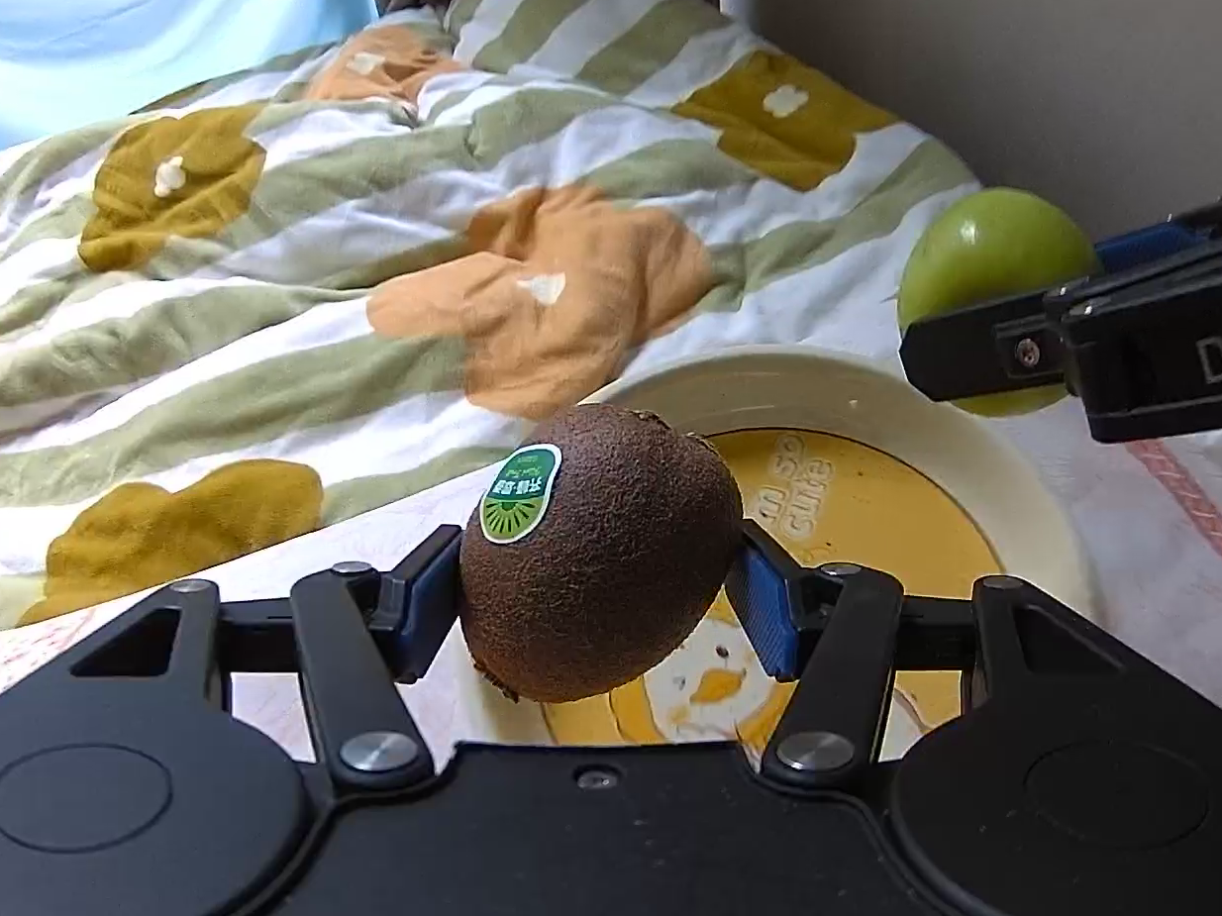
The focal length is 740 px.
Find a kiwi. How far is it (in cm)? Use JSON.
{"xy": [600, 561], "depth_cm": 11.7}
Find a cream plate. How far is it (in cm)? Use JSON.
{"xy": [848, 393], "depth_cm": 26.3}
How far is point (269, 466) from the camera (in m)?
0.504
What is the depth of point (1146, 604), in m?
0.214
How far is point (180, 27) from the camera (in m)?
1.065
